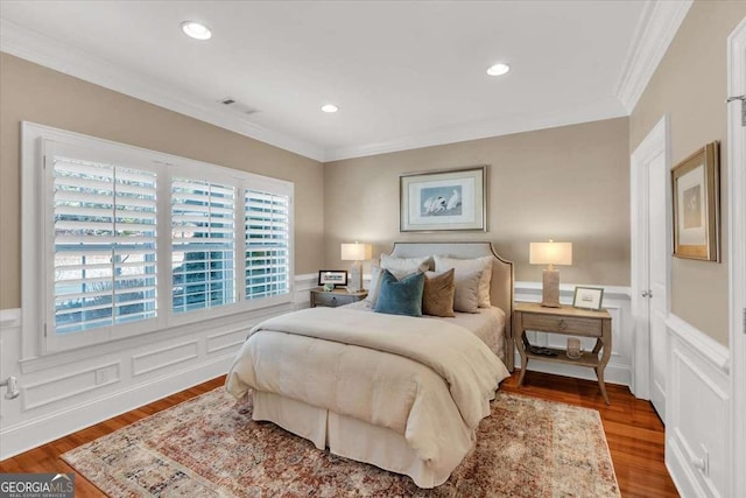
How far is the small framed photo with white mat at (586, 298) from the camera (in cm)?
325.4
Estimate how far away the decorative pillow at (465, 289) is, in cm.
333.9
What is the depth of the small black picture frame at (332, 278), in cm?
466.6
